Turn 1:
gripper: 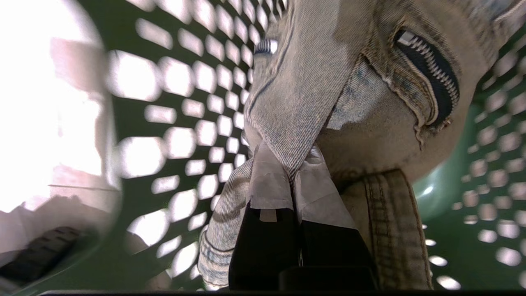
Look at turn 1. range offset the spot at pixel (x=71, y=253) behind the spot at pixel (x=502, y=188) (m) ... 0.192
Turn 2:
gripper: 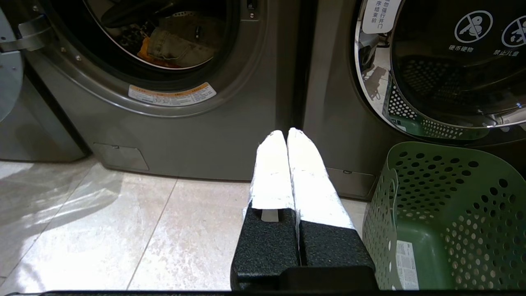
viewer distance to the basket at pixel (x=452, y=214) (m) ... 0.738
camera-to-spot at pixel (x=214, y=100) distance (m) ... 0.682
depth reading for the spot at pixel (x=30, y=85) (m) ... 0.747
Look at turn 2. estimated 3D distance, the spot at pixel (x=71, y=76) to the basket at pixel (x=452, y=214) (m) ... 1.081
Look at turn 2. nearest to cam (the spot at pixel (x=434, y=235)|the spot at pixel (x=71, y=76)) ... spot at pixel (x=71, y=76)
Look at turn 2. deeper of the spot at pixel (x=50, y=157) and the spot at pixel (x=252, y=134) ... spot at pixel (x=50, y=157)
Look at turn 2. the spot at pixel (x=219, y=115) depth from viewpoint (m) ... 0.702
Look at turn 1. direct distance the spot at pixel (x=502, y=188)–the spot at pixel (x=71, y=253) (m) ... 0.641
